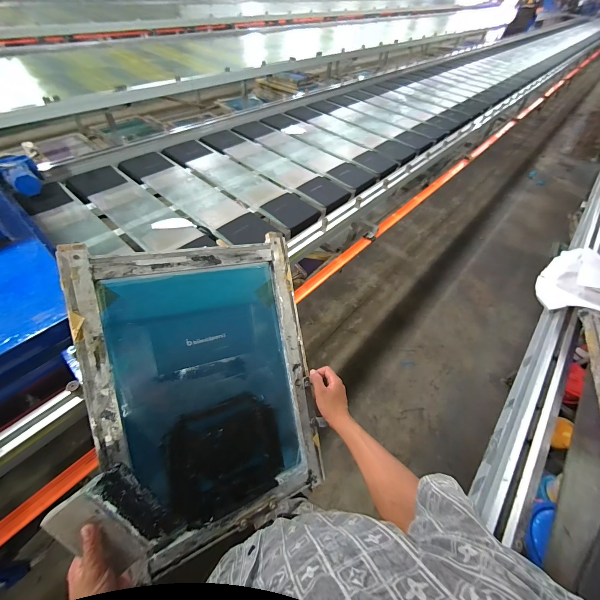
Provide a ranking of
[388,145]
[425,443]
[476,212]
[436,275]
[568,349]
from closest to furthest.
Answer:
[568,349], [425,443], [388,145], [436,275], [476,212]

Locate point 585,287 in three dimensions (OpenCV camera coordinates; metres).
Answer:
(0.944, -0.040, 0.916)

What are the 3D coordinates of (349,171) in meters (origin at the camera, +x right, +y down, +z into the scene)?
(0.247, -0.636, 1.367)

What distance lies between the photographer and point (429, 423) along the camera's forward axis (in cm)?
133.0

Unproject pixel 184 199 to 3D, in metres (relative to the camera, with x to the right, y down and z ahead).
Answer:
(-0.476, -0.413, 1.142)

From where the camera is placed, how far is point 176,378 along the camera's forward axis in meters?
0.509

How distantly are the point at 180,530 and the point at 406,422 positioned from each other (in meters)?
1.133

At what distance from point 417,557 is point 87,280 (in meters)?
0.520

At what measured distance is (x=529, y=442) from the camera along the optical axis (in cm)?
62.9

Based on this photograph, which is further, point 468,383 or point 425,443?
point 468,383

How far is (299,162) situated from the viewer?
4.543 feet

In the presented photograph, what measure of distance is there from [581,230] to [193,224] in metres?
1.612

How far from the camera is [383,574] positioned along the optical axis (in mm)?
198

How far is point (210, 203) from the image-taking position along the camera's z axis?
1140 millimetres

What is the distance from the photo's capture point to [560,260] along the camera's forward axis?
106.0 cm

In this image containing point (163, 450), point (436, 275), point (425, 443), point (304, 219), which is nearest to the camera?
point (163, 450)

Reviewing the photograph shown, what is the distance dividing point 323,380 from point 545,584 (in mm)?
430

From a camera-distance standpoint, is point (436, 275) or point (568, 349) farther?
point (436, 275)

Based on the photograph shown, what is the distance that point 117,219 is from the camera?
101.1 cm

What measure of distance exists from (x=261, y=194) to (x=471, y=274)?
1592 millimetres

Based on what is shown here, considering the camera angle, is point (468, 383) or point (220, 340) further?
point (468, 383)

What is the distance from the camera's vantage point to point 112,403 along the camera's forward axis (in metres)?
0.429

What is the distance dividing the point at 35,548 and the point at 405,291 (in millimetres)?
1897
